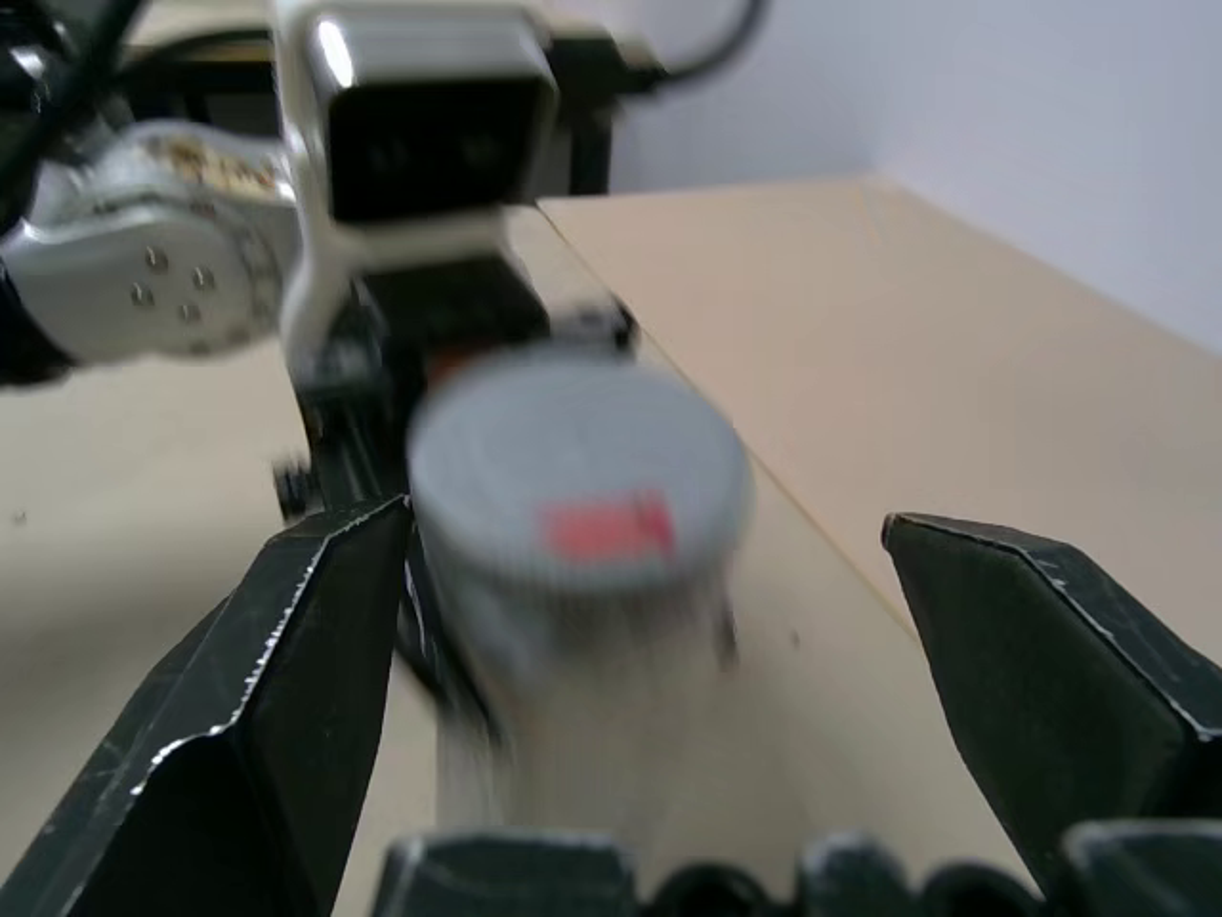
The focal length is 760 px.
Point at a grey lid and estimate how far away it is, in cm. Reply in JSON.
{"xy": [583, 472], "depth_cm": 9.9}
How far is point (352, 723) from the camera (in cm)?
7.4
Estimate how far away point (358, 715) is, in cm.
7.5
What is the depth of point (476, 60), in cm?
12.8
